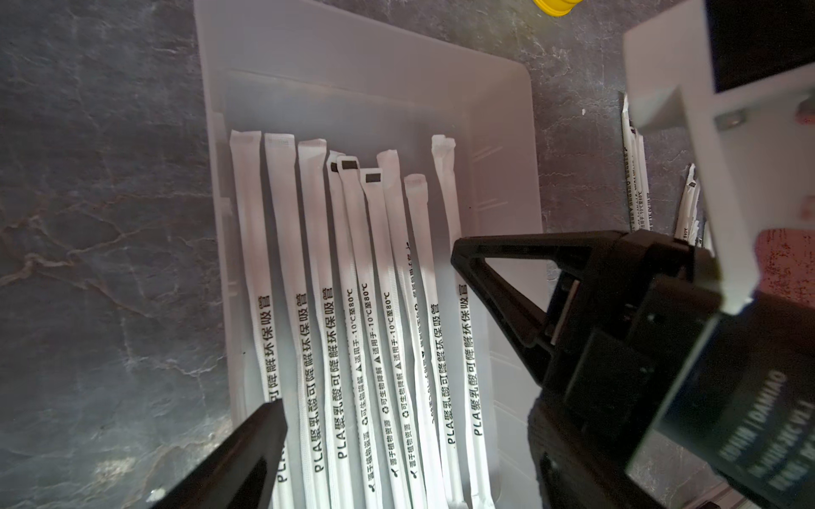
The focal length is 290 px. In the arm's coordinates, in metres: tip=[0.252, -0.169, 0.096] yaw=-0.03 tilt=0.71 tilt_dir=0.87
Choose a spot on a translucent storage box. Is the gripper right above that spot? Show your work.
Translucent storage box: pixel (310, 71)
Going straight down, the gripper lands at: (339, 353)
Gap right in the picture ≈ -0.020 m
Gap up in the picture ≈ 0.152 m
Picture right, in the arm's axes = (cos(yaw), sin(yaw)) = (cos(-0.03), sin(-0.03)) = (1.000, -0.030)
Picture up, in the arm's axes = (-sin(yaw), cos(yaw)) = (0.030, 1.000)
Move = gap right × picture right + gap up × picture up = -0.020 × (1.000, -0.030) + 0.152 × (0.030, 1.000) = (-0.015, 0.153) m
Goal = tip + move = (0.252, -0.169) + (-0.015, 0.153) = (0.237, -0.016) m
Distance to move = √((-0.015)² + 0.153²) = 0.154 m
Lined up (within 0.02 m)? 0.154 ≥ 0.02, so no
